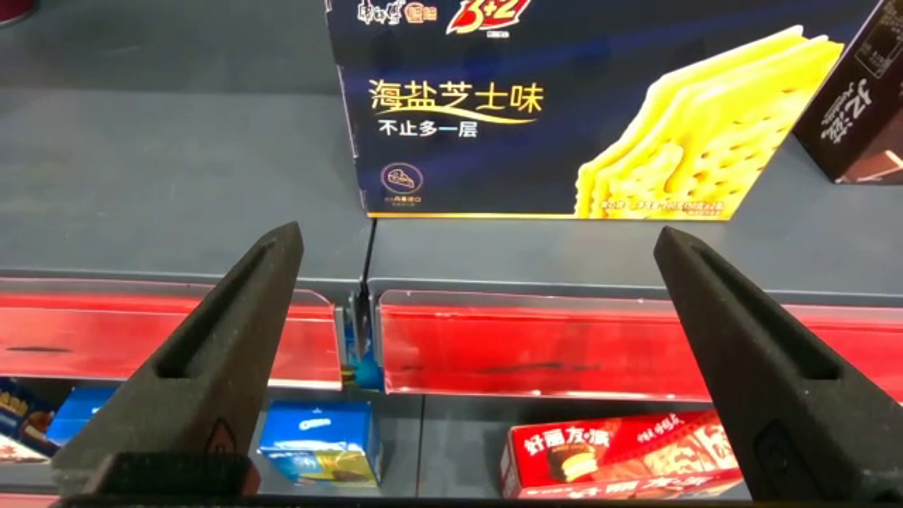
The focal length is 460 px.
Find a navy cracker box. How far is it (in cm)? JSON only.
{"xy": [541, 107], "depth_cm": 16.2}
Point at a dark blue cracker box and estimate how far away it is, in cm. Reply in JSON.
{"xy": [26, 414], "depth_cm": 44.1}
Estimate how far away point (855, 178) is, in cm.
21.5
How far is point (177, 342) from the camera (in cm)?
7.9
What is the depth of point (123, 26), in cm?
30.6
